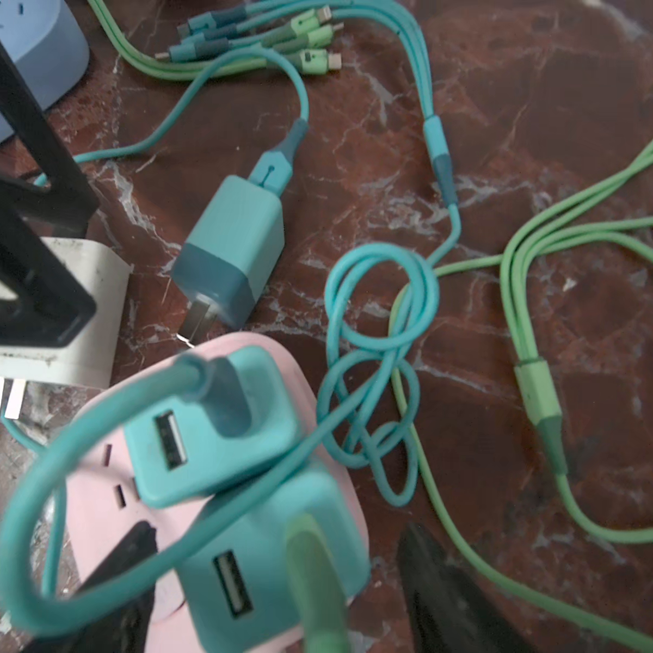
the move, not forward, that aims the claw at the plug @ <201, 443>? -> 0.015m to the left; 0.027m up
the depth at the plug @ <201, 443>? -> around 0.085m
